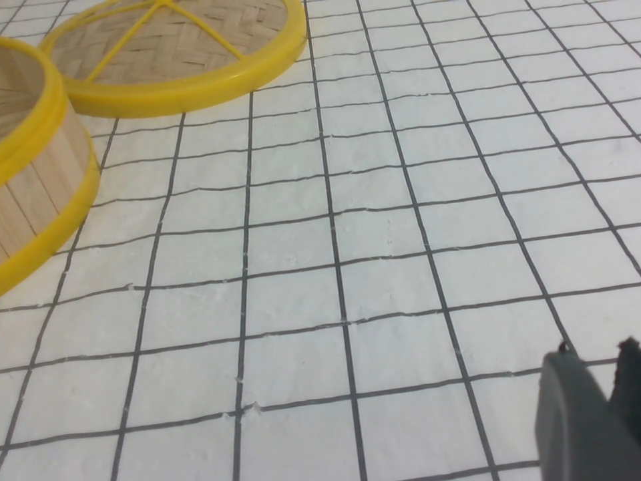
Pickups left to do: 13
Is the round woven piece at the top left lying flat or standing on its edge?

lying flat

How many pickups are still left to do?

There are 13 pickups left to do.

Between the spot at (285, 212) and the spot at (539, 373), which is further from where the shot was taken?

spot at (285, 212)

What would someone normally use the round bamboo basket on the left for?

steaming food

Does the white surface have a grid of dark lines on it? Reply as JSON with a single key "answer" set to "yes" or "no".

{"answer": "yes"}

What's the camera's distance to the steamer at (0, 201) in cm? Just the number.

31.1

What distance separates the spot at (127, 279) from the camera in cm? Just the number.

32.2

